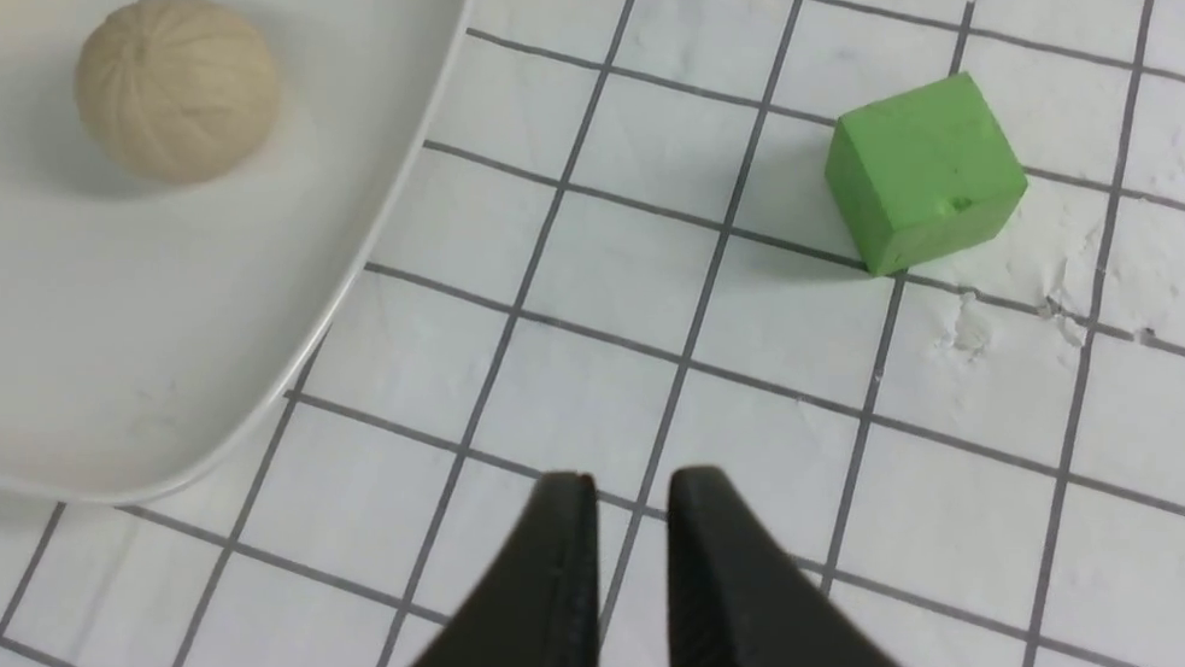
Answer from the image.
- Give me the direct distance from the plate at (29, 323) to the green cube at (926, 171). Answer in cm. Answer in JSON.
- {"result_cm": 23.6}
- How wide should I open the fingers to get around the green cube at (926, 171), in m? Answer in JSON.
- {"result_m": 0.047}
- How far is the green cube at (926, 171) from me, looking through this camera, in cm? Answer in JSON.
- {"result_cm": 26.5}
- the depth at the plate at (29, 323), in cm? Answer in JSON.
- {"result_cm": 29.5}
